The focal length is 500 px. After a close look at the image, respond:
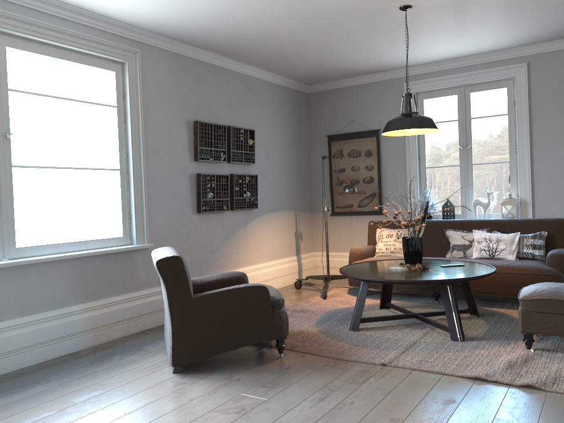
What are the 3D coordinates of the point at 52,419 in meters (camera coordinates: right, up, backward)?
(-1.24, -1.12, -2.72)

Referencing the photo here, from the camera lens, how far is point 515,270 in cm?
468

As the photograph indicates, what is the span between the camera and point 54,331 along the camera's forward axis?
3.84 meters

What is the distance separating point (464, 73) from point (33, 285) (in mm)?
5156

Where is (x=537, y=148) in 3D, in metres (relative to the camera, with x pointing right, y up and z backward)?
(2.88, 0.72, -5.71)

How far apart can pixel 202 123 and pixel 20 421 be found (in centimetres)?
332

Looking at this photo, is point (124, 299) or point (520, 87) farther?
point (520, 87)

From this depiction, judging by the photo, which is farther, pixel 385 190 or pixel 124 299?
pixel 385 190

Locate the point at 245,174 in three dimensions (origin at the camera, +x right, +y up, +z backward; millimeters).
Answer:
(-420, 433, -5852)

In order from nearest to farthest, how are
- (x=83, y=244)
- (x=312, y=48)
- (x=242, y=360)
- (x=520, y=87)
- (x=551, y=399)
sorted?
(x=551, y=399) < (x=242, y=360) < (x=83, y=244) < (x=312, y=48) < (x=520, y=87)

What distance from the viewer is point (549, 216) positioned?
18.6 ft

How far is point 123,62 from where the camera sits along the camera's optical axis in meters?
4.52

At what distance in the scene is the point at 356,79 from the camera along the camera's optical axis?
6801mm

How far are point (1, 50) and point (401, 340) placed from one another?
144 inches

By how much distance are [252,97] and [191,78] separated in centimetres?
107

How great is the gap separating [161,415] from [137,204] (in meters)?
2.29

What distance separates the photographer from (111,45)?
4.34 meters

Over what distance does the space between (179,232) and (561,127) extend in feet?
14.1

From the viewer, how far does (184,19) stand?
4.37 meters

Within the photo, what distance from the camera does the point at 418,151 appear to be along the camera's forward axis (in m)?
6.48

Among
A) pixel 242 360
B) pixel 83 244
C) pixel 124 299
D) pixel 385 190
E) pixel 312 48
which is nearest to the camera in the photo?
pixel 242 360

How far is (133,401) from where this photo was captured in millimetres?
2926

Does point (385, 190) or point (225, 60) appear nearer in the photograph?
point (225, 60)
